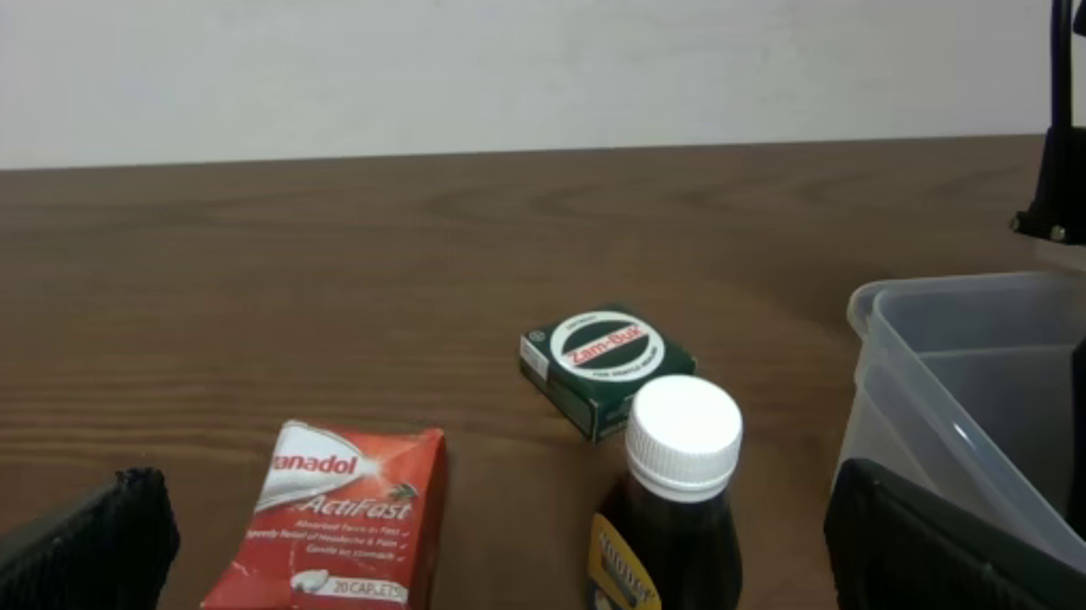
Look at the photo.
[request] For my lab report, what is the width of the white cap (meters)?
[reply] Approximately 0.028 m
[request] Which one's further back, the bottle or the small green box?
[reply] The small green box
